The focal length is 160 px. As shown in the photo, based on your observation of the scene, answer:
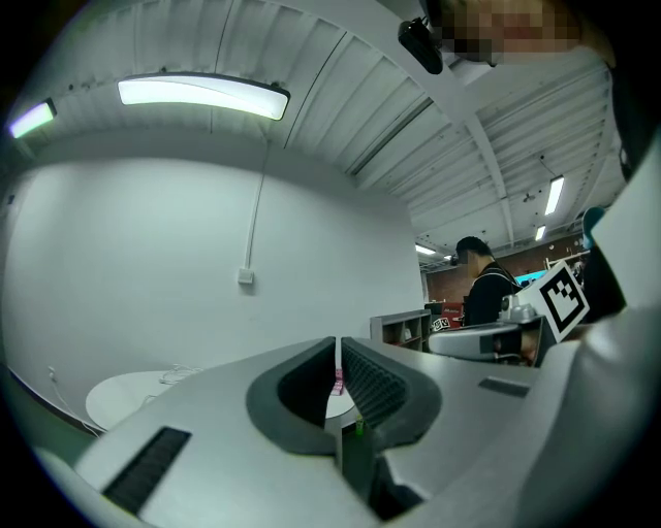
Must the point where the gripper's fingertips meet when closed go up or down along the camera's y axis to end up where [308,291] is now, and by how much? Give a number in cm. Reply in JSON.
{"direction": "down", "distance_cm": 14.9}

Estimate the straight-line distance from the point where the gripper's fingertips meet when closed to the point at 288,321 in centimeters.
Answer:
98.3

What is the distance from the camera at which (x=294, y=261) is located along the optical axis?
3.626 feet

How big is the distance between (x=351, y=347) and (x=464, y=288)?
6.73m

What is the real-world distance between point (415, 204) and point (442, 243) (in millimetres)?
2426

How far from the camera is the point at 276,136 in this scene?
3.792 ft

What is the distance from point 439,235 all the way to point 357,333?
3.47 metres

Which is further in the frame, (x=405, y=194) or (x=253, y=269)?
(x=405, y=194)

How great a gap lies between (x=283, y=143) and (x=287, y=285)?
1326 mm

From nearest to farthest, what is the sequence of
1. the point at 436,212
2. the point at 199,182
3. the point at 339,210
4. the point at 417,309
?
the point at 199,182, the point at 339,210, the point at 417,309, the point at 436,212

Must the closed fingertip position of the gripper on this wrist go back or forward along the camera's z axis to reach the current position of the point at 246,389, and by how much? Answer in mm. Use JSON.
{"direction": "back", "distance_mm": 63}

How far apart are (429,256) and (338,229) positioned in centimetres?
414.3

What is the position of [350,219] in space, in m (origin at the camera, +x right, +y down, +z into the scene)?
(0.185, -0.437, 1.494)

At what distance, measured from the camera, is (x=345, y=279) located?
1.29m

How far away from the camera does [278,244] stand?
106.7 cm

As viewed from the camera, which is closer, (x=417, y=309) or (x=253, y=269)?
(x=253, y=269)

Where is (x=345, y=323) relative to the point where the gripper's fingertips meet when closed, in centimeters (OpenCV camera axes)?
(10.2, 43.0, 109.1)

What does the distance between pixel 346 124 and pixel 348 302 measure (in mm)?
1551

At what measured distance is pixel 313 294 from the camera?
112.0 cm

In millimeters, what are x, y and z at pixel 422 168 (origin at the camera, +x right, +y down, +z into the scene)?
(1093, -1142, 1544)

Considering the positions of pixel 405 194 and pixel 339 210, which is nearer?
pixel 339 210

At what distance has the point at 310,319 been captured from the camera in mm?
1065

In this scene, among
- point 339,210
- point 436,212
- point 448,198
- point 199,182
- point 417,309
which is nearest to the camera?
point 199,182

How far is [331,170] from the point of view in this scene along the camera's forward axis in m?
1.53

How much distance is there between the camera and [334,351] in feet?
0.34

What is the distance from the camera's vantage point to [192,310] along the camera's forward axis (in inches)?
27.53

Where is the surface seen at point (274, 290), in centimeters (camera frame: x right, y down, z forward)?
(-38.0, 17.9, 98.5)
